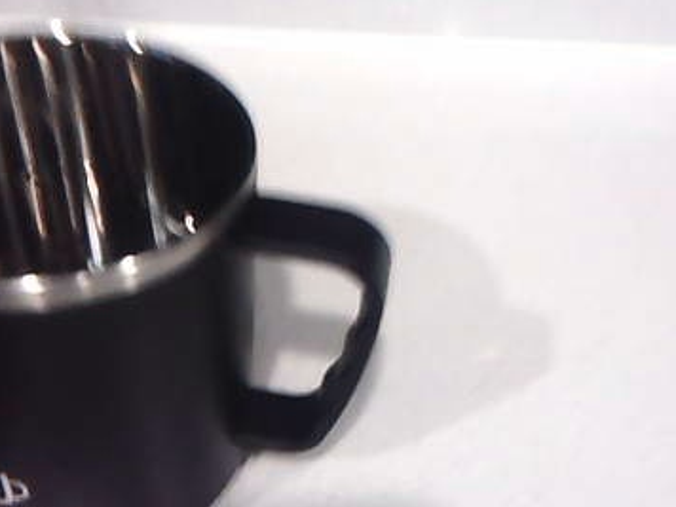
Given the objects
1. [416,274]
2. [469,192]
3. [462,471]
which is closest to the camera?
[462,471]

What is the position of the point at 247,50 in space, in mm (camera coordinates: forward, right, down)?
(410, -42, -96)

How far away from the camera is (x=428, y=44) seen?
425 millimetres

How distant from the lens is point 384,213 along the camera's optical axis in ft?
1.097

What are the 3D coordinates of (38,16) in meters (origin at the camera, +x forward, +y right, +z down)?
(0.407, -0.134, -0.108)

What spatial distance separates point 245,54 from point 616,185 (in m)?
0.180

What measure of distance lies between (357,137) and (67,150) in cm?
16.2

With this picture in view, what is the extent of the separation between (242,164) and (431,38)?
0.260 m

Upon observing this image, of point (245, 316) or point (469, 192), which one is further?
point (469, 192)

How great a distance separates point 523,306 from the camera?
0.304 m

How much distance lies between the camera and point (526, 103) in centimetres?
39.9

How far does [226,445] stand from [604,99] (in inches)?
10.40

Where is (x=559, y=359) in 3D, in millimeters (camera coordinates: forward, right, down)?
(288, 75, 36)

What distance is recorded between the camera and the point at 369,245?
0.186 metres

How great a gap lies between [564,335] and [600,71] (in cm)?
18.5

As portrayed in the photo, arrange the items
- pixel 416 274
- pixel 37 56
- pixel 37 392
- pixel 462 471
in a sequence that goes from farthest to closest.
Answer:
pixel 416 274 > pixel 462 471 > pixel 37 56 > pixel 37 392

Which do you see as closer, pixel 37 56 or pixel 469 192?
pixel 37 56

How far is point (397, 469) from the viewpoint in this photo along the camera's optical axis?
254 mm

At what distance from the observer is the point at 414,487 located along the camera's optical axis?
0.821 feet

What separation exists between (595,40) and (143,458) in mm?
329

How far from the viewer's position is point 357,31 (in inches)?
16.58

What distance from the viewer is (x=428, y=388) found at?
27.6 centimetres

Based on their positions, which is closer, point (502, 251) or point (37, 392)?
point (37, 392)
